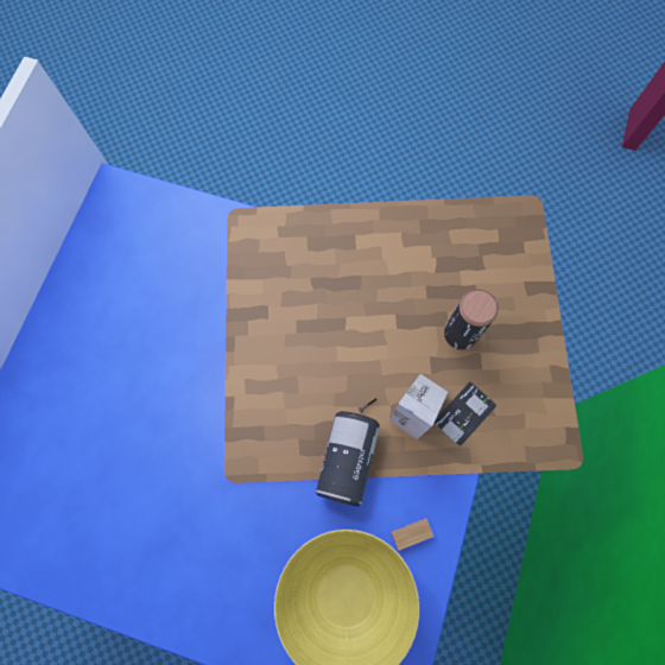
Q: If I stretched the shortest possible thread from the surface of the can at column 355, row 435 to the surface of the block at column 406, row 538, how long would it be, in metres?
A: 0.059 m
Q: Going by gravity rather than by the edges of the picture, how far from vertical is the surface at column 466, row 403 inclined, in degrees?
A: 90°
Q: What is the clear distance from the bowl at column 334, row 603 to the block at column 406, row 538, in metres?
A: 0.030 m
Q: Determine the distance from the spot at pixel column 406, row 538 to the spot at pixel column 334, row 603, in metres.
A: 0.134 m
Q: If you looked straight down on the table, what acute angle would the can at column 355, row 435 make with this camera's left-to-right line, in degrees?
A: 75°
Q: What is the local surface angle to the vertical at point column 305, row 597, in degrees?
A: 48°
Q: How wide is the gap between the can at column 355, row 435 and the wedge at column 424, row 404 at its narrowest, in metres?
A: 0.020 m
